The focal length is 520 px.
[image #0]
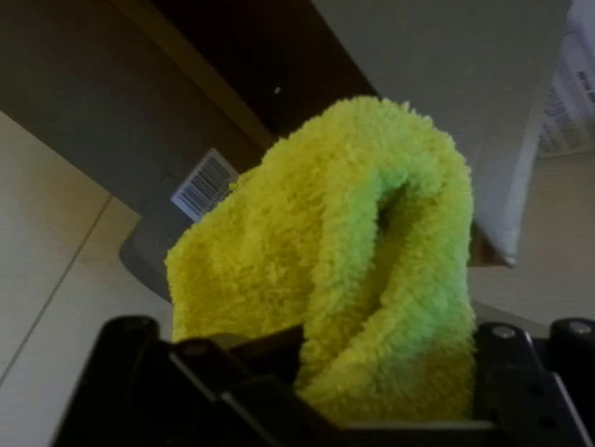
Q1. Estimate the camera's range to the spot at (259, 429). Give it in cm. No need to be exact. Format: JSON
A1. {"answer_cm": 9}

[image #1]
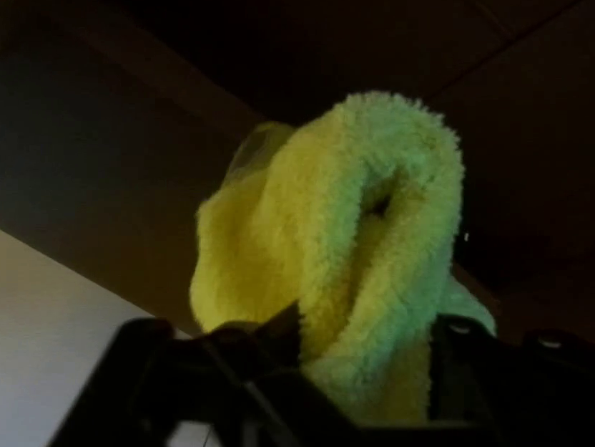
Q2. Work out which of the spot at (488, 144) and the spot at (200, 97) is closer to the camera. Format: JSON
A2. {"answer": "spot at (200, 97)"}

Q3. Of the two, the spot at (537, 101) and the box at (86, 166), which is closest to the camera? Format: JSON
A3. {"answer": "box at (86, 166)"}

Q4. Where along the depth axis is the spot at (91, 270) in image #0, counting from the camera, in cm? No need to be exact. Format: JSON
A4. {"answer_cm": 162}

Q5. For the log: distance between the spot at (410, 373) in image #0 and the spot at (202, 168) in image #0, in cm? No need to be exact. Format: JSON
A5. {"answer_cm": 50}

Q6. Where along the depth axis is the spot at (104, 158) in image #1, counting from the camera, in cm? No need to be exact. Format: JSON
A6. {"answer_cm": 38}

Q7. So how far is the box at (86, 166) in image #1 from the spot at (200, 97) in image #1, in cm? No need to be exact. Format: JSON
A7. {"answer_cm": 10}

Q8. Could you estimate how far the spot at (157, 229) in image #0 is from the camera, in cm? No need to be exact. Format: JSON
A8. {"answer_cm": 58}

